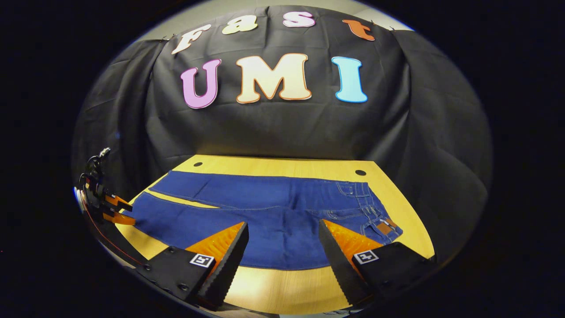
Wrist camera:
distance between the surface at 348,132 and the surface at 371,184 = 301 mm
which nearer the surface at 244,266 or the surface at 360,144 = the surface at 244,266
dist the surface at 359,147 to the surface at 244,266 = 721 mm
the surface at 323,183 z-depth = 480 mm
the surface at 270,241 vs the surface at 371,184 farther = the surface at 371,184
